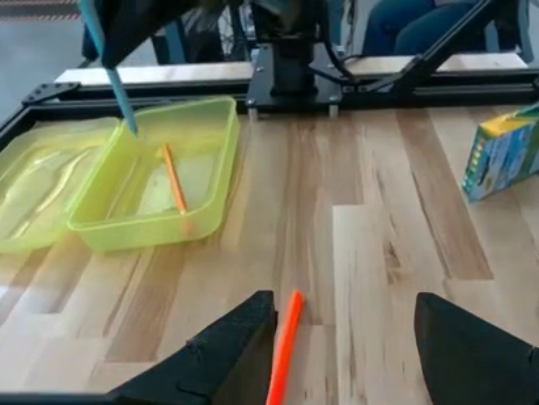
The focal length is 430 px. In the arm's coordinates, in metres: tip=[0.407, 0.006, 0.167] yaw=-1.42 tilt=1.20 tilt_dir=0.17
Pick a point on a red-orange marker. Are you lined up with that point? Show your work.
Red-orange marker: at (295, 302)
Spot straight below the gripper: below the image
Gap right in the image ~ -0.035 m
Gap up in the image ~ 0.150 m
Image right, in the arm's axes = (cos(yaw), sin(yaw)) = (cos(-1.42), sin(-1.42)) = (0.150, -0.989)
Image up, in the arm's axes = (-sin(yaw), cos(yaw)) = (0.989, 0.150)
Move = gap right * image right + gap up * image up = -0.035 * (0.150, -0.989) + 0.150 * (0.989, 0.150) = (0.143, 0.057) m
Goal = tip + move = (0.407, 0.006) + (0.143, 0.057) = (0.550, 0.063) m
Distance to move = sqrt(0.143**2 + 0.057**2) = 0.154 m
Lined up (within 0.02 m)? 0.154 >= 0.02, so no
